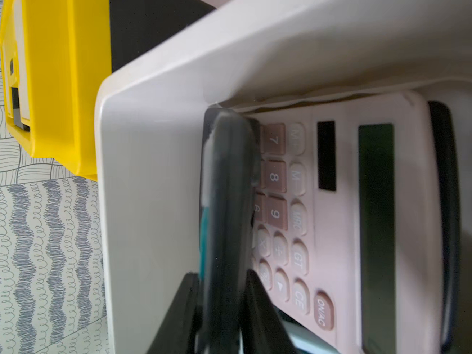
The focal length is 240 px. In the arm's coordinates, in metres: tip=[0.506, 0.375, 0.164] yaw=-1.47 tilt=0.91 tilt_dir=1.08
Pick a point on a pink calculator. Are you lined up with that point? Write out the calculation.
Pink calculator: pixel (323, 216)
Where the gripper would land if lowered straight down: (291, 245)
Offset right in the image: about 0.019 m
Offset up in the image: about 0.019 m
Image right, in the arm's axes = (cos(yaw), sin(yaw)) = (cos(-1.47), sin(-1.47)) = (0.101, -0.995)
Image up, in the arm's axes = (-sin(yaw), cos(yaw)) = (0.995, 0.101)
Move = offset right * image right + offset up * image up = 0.019 * (0.101, -0.995) + 0.019 * (0.995, 0.101) = (0.021, -0.017) m
New position = tip + move = (0.506, 0.375) + (0.021, -0.017) = (0.527, 0.358) m
Length of the move = sqrt(0.021^2 + (-0.017)^2) = 0.027 m
Lined up (within 0.02 m)? 0.027 >= 0.02, so no
